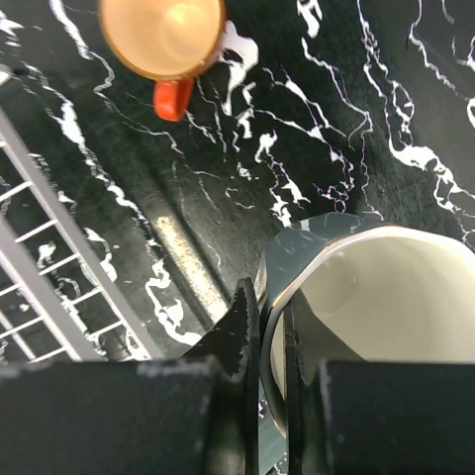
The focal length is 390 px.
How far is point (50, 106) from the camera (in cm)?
26.5
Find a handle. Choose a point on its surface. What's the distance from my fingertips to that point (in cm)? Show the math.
Where the fingertips would meet: at (274, 292), depth ~ 14.9 cm
Handle: at (172, 94), depth ~ 21.3 cm
Ahead = object depth - fingertip depth = 21.3 - 14.9 = 6.4 cm
Right of the fingertips ~ -5.7 cm
Down from the fingertips ~ -10.1 cm
Total distance = sqrt(ahead**2 + right**2 + down**2) = sqrt(6.4**2 + (-5.7)**2 + (-10.1)**2) = 13.2 cm
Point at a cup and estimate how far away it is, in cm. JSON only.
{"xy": [166, 40], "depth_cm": 24.4}
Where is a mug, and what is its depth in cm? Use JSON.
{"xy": [404, 294], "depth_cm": 17.7}
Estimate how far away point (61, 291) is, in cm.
30.8
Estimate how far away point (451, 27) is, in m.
0.242
